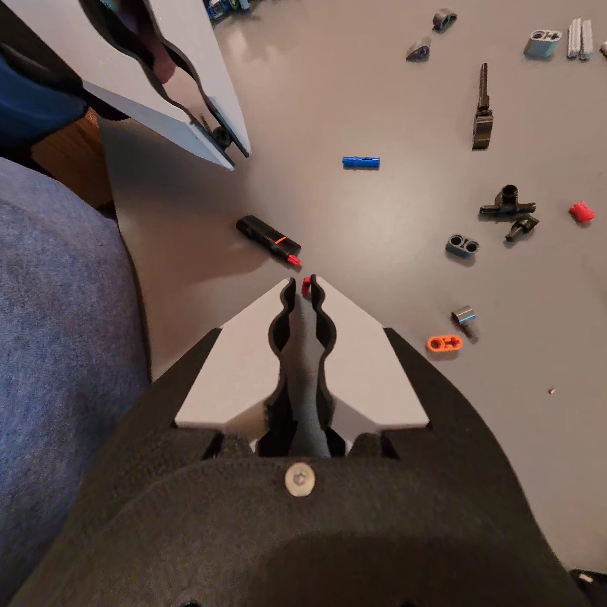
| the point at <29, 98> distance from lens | 7.7 inches |
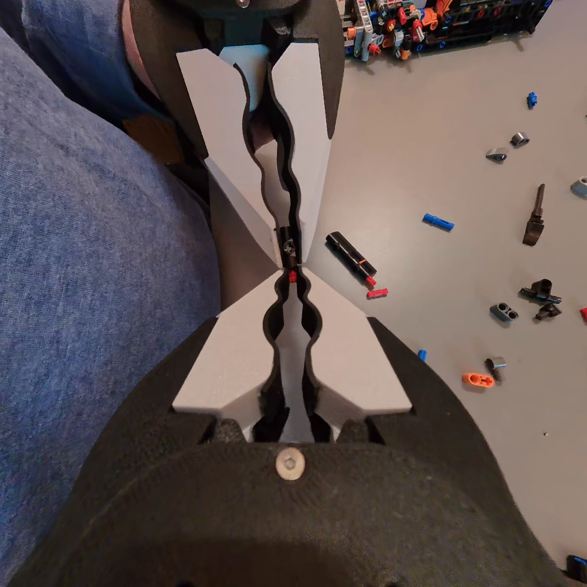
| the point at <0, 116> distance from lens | 3.5 inches |
